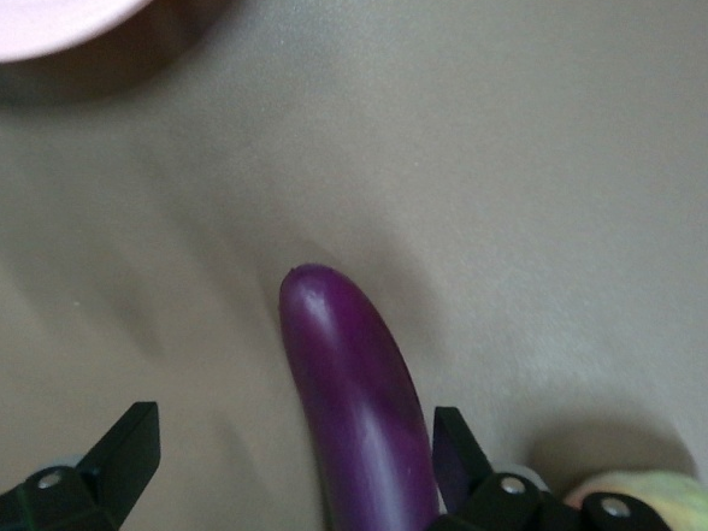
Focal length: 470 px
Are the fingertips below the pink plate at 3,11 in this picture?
Yep.
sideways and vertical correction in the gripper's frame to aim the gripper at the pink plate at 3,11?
Go 10.0 cm to the left and 14.6 cm up.
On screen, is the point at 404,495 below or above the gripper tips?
The point at 404,495 appears below the gripper tips in the image.
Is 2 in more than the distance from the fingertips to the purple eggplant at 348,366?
Yep
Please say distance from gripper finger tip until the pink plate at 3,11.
Something like 17.7 cm.
